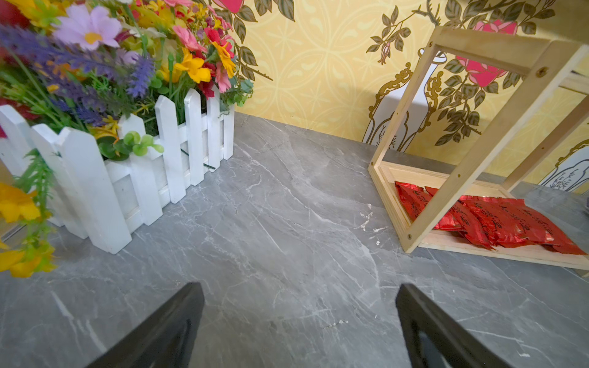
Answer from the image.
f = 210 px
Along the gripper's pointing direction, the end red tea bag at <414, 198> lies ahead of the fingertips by 186 millimetres.
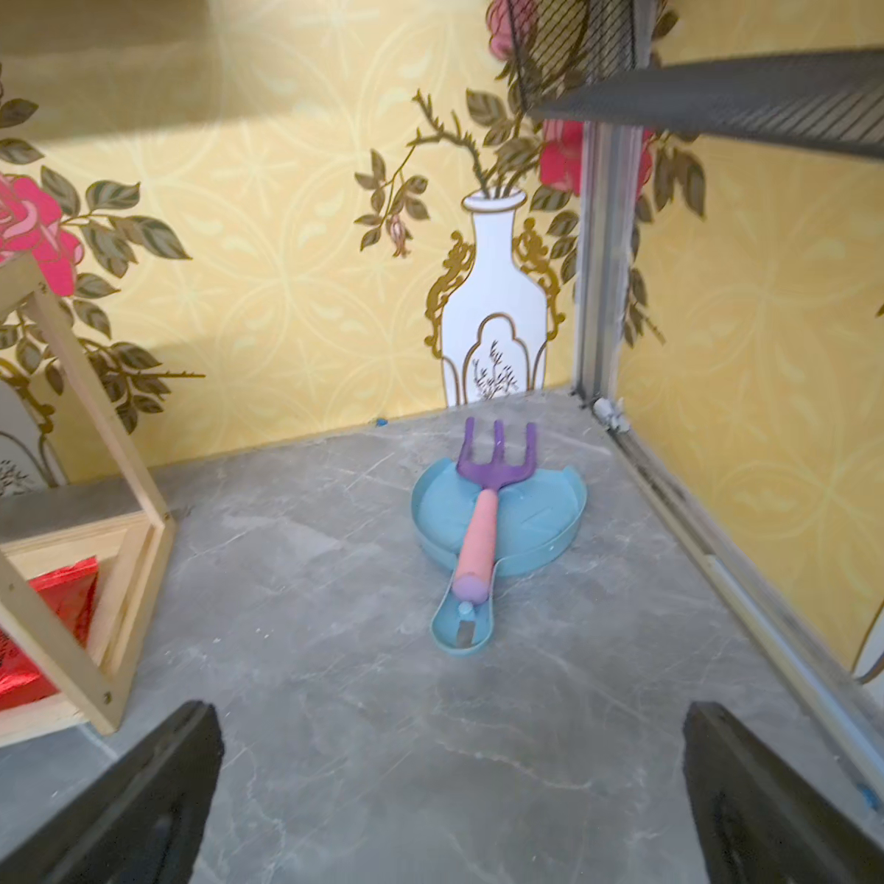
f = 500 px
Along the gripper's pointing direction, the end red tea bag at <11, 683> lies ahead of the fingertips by 148 millimetres.
